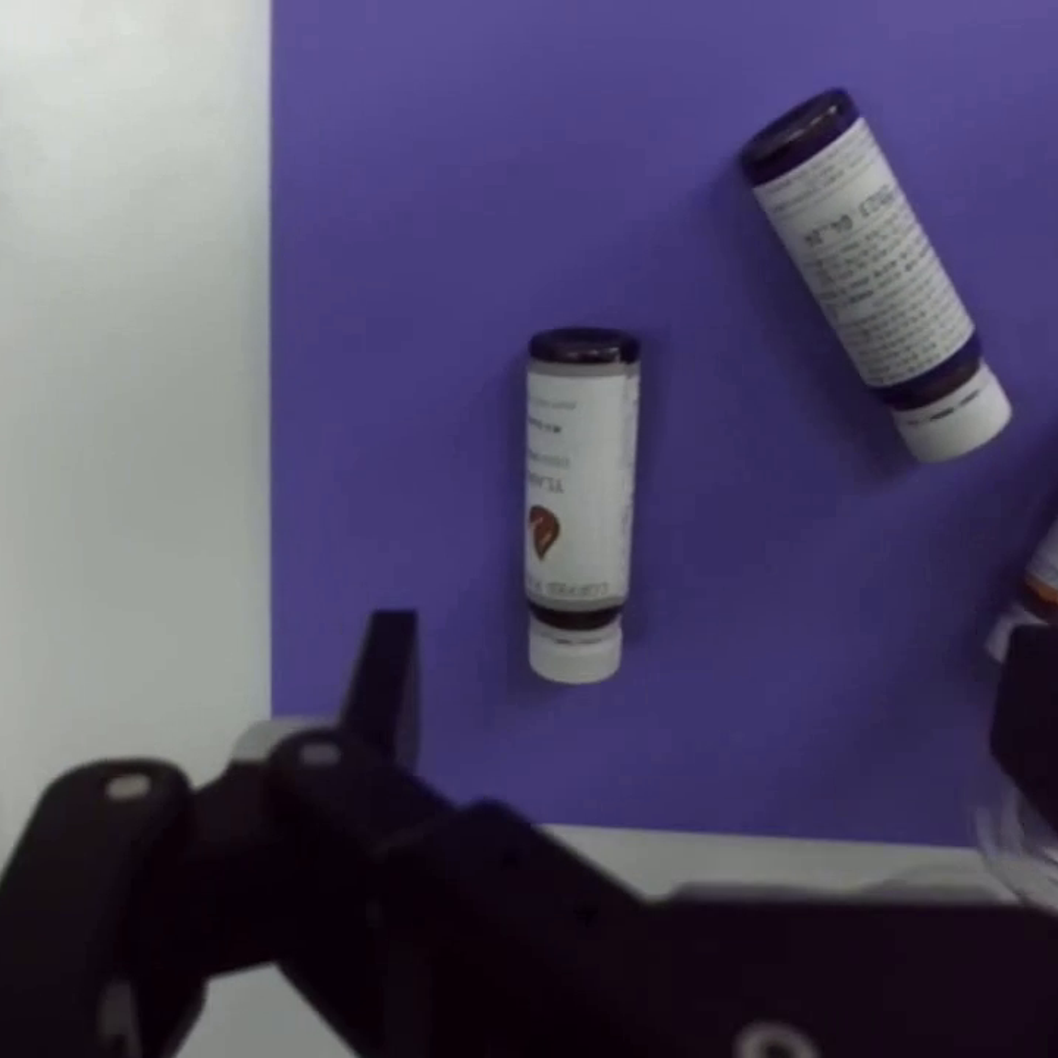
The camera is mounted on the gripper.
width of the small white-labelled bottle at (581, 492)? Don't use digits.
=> twenty-five millimetres
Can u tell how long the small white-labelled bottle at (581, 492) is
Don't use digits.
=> eighty-five millimetres
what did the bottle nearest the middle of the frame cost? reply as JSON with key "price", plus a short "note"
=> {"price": null, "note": "can't tell the price from the photo"}
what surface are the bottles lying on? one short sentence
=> They're lying on a flat purple sheet or mat.
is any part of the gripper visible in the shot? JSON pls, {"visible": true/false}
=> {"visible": true}
